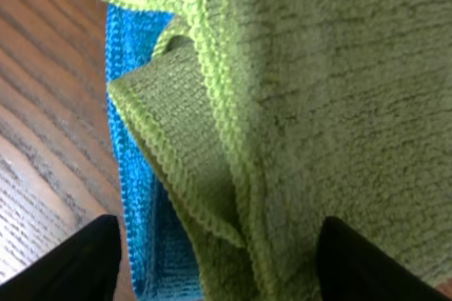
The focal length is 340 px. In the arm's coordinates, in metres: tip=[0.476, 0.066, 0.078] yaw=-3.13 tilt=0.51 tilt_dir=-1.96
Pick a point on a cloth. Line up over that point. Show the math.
Cloth: at (163, 264)
Spot straight below the gripper: (212, 232)
Error right in the picture ≈ -0.012 m
Error up in the picture ≈ -0.017 m
Picture right, in the arm's axes = (cos(yaw), sin(yaw)) = (cos(-3.13), sin(-3.13)) = (-1.000, -0.012)
Picture up, in the arm's axes = (-sin(yaw), cos(yaw)) = (0.012, -1.000)
Move = error right · picture right + error up · picture up = -0.012 · (-1.000, -0.012) + (-0.017) · (0.012, -1.000) = (0.012, 0.017) m
Target = tip + move = (0.476, 0.066) + (0.012, 0.017) = (0.488, 0.083) m
Distance to move = √(0.012² + 0.017²) = 0.021 m
Lined up to begin with (within 0.02 m)? 0.021 ≥ 0.02, so no
